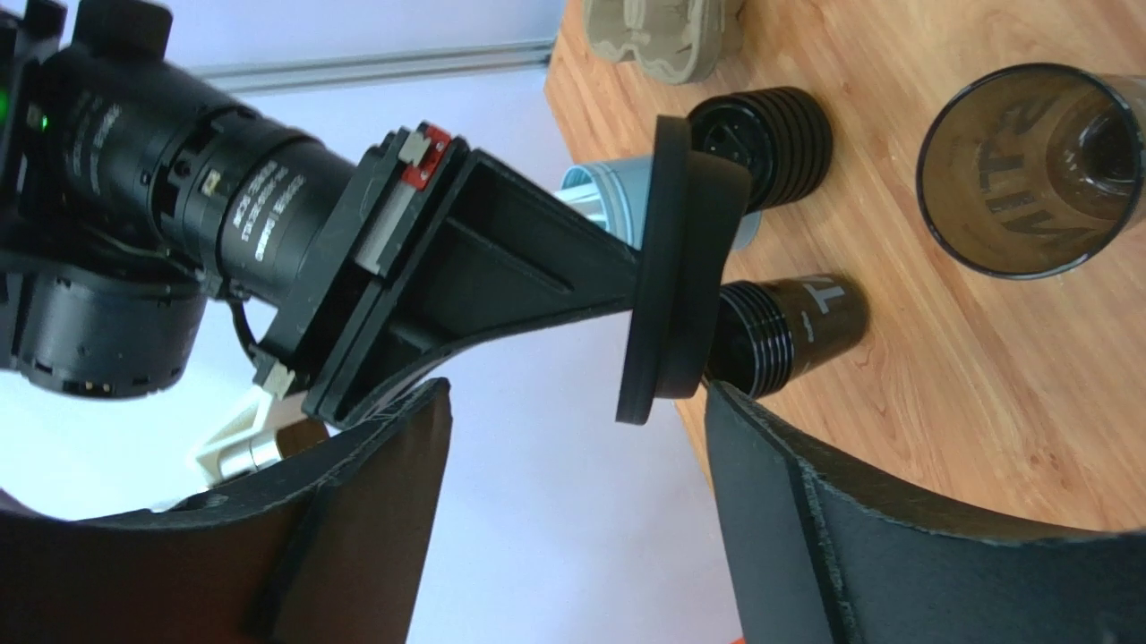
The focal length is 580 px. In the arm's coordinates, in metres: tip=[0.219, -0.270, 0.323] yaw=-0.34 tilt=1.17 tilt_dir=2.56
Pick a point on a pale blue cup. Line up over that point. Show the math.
Pale blue cup: pixel (612, 201)
Spot straight below the gripper: (650, 379)
Error right in the picture ≈ -0.295 m
Error up in the picture ≈ -0.100 m (as if seen from straight overhead; perspective puts the point's pixel above the landing spot)
Picture right, in the arm's axes = (cos(yaw), sin(yaw)) = (cos(-0.34), sin(-0.34)) = (0.943, -0.333)
Picture up, in the arm's axes = (-sin(yaw), cos(yaw)) = (0.333, 0.943)
Move = error right × picture right + error up × picture up = -0.295 × (0.943, -0.333) + (-0.100) × (0.333, 0.943) = (-0.311, 0.004) m
New position = tip + move = (0.219, -0.270) + (-0.311, 0.004) = (-0.092, -0.266) m
Distance to move = √((-0.311)² + 0.004²) = 0.311 m
Lined up before the move (within 0.02 m)? 0.311 ≥ 0.02, so no
